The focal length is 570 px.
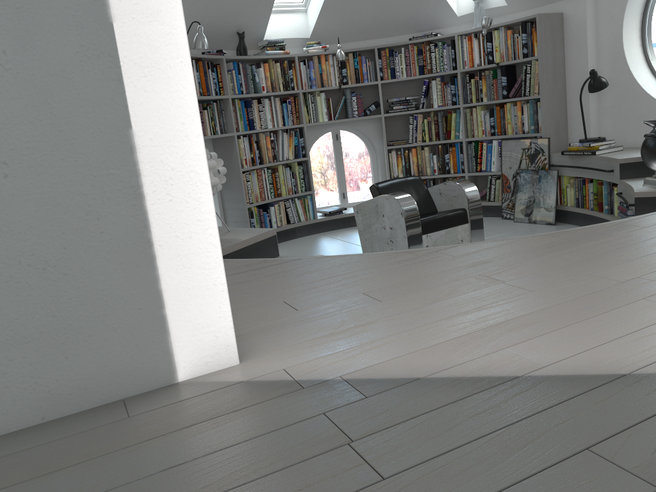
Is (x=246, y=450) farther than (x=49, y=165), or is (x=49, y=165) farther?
(x=49, y=165)

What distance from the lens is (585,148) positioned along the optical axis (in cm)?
523

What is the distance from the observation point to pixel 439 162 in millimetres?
6638

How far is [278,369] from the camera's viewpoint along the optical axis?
4.69ft

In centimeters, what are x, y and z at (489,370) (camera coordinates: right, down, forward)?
(37, 32, 128)

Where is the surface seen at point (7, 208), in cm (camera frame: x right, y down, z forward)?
(-69, -4, 122)

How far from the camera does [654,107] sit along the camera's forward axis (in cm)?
512

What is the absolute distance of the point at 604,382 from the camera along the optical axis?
3.85ft

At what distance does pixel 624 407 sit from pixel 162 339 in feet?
3.36

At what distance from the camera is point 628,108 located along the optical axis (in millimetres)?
5350

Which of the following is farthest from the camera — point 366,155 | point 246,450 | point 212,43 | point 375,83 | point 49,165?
point 366,155

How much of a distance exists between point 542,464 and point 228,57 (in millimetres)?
5482

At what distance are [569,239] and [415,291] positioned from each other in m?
0.83

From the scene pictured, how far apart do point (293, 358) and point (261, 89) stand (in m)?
5.07

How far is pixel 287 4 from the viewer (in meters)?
6.37

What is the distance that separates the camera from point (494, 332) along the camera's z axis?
58.6 inches

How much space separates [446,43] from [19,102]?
593cm

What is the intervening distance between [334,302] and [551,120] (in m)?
4.64

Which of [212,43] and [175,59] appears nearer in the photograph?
[175,59]

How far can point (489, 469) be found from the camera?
94cm

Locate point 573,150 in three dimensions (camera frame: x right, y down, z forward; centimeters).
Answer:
(231, -74, 533)

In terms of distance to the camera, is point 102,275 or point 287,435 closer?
point 287,435

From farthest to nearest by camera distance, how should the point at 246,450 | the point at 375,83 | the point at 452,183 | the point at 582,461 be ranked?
the point at 375,83
the point at 452,183
the point at 246,450
the point at 582,461
